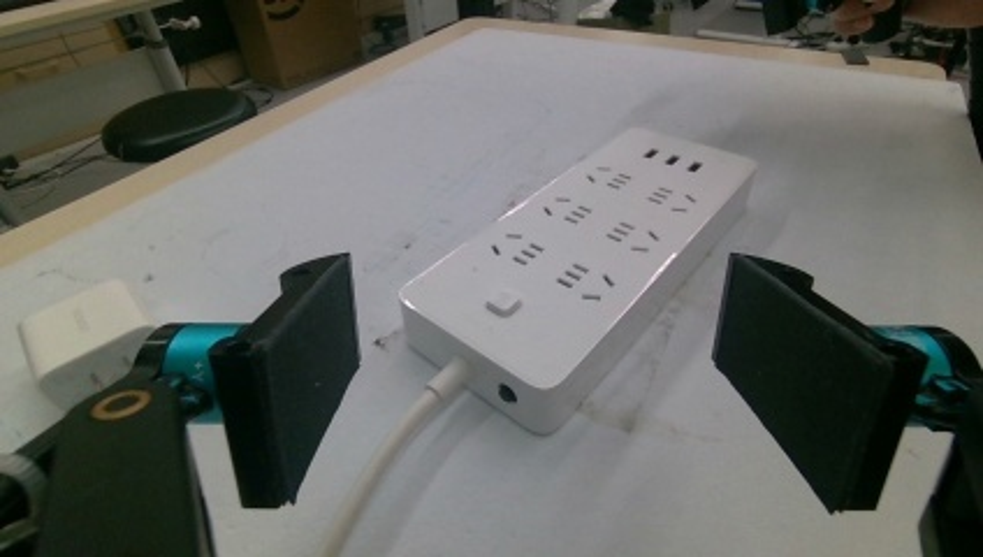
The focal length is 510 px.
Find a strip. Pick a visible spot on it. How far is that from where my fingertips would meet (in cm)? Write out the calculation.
Where the fingertips would meet: pixel (534, 312), depth ≈ 11.4 cm
Strip: pixel (587, 265), depth ≈ 23.2 cm
Forward = object depth - fingertip depth = 23.2 - 11.4 = 11.8 cm
Right of the fingertips ≈ 3.4 cm
Down from the fingertips ≈ -1.3 cm
Distance = sqrt(forward^2 + right^2 + down^2) = sqrt(11.8^2 + 3.4^2 + (-1.3)^2) = 12.3 cm
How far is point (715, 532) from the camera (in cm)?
16.8
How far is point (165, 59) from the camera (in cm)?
164.2
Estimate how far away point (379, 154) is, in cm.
39.2
